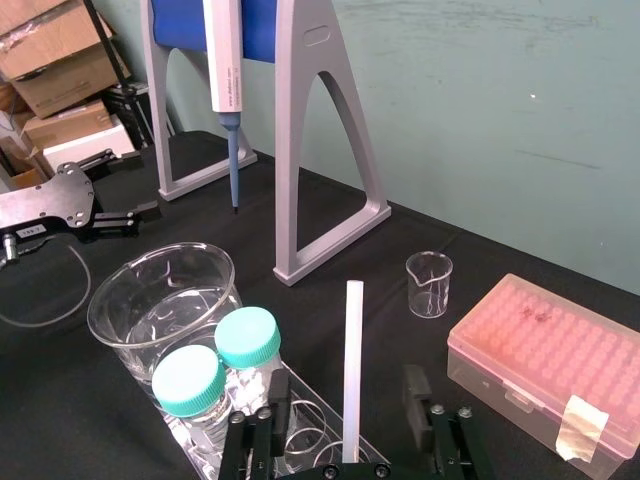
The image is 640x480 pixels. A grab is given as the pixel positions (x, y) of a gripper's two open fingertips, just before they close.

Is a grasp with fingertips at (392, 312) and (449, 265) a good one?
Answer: Yes

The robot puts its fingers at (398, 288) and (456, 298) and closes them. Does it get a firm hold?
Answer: Yes

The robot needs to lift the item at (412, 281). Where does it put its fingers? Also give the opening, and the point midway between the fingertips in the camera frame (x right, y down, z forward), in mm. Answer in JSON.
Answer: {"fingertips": [[393, 288], [462, 293]], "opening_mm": 60, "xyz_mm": [93, 40, 355]}

